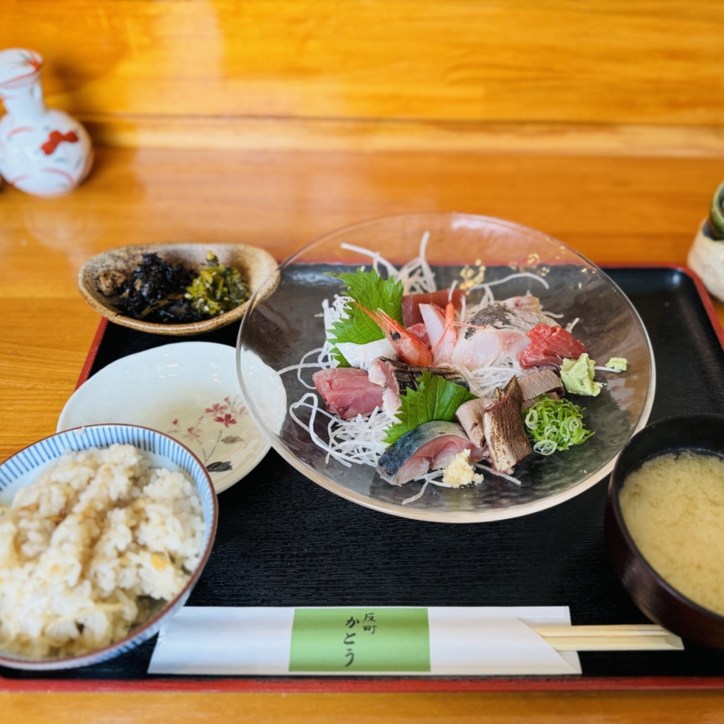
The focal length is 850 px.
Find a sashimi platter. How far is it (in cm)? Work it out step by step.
Position in the image: (447, 368)
Opposite edges: (238, 345), (652, 388)
Size in pixels = √((652 - 238)² + (388 - 345)²) = 416 px
True size ≈ 21.2 cm
Depth = focal length × true size / size in pixels = 850 × 21.2 / 416 = 43.3 cm
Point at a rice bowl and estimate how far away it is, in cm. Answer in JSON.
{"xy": [110, 565], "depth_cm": 33.0}
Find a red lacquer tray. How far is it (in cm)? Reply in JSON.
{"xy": [478, 556], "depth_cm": 38.4}
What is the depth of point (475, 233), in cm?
50.4
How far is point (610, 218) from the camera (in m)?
0.59
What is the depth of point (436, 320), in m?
0.45
